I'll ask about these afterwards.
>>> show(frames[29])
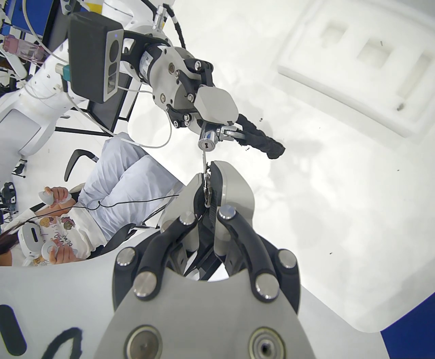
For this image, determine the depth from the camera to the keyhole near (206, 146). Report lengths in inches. In this image, the depth of the keyhole near (206, 146) is roughly 6.8 inches.
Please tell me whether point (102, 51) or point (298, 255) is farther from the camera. From the camera's viewpoint, the farther of point (102, 51) and point (298, 255) is point (298, 255).
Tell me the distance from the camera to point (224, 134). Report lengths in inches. The estimated depth of point (224, 134) from the camera is 7.0 inches.
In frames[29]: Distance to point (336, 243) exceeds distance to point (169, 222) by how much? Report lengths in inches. Along the optical axis, point (336, 243) lies beyond point (169, 222) by 10.8 inches.
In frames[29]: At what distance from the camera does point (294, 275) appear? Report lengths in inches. The range from the camera to point (294, 275) is 2.5 inches.
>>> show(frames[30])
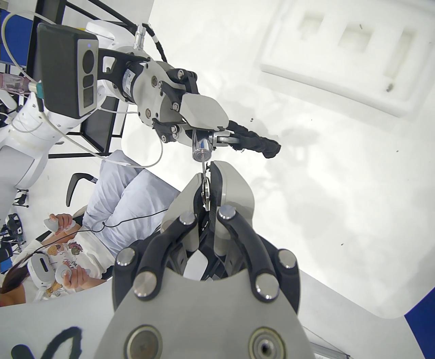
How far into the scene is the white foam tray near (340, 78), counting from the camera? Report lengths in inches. The white foam tray near (340, 78) is at a depth of 11.7 inches.
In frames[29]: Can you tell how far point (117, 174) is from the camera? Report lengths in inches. Measured from the camera, point (117, 174) is 33.6 inches away.
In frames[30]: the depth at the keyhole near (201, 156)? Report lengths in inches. The distance from the camera to the keyhole near (201, 156) is 6.1 inches.
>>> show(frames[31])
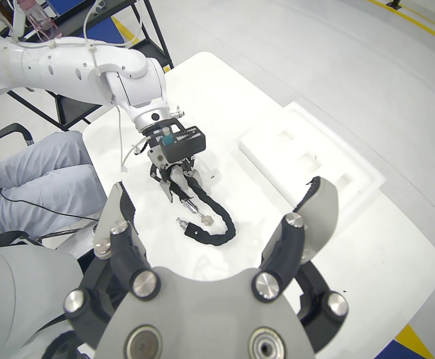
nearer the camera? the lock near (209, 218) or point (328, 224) In this photo, of the lock near (209, 218) and point (328, 224), the one closer to the camera is point (328, 224).
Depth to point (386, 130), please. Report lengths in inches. Point (386, 130) lies at roughly 40.4 inches from the camera.
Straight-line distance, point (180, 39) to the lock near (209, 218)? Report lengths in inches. Straight-line distance, point (180, 39) to the lock near (209, 218): 78.7 inches.
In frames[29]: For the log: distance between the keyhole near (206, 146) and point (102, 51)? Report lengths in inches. The direct distance between the keyhole near (206, 146) and point (102, 51) works out to 4.7 inches.
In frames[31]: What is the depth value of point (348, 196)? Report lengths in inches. Point (348, 196) has a depth from the camera of 14.4 inches.
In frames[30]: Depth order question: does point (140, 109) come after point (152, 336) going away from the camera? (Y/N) Y
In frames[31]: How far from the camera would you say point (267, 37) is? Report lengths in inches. Point (267, 37) has a depth from the camera of 59.1 inches.
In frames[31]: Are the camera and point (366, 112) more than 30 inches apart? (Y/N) Y
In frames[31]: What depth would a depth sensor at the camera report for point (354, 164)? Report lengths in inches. The camera is separated from point (354, 164) by 15.1 inches.
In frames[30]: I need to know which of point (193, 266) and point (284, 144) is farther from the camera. For point (193, 266) versus point (284, 144), the deeper object is point (193, 266).
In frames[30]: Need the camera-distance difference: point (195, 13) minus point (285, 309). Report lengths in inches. The front-to-back separation from point (285, 309) back to point (195, 13) is 15.3 inches.
